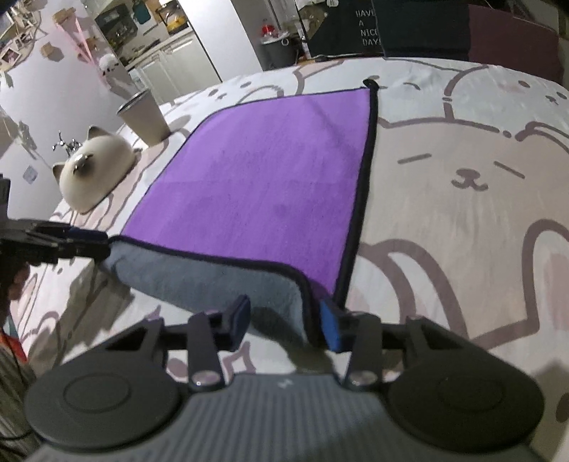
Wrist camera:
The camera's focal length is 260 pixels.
[request] camera to the bear-print tablecloth seen at (462, 170) distance pls
(in m)
[reply] 0.195 metres
[request] Depth to the point at (164, 311), please. (in m)
[reply] 0.217 metres
[request] Less than 0.3 metres between the lens and the point at (379, 222)? Yes or no?
[reply] yes
